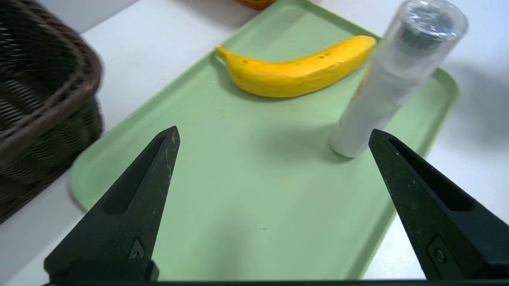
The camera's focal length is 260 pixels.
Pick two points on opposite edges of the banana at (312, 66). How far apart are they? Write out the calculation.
Physical size ≈ 16.4 cm
Endpoints: (228, 73), (362, 63)
Size in pixels = √((362 − 228)² + (73 − 63)²) = 134 px
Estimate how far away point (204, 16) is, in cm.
37.7
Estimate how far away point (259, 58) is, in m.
0.334
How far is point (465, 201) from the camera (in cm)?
7.9
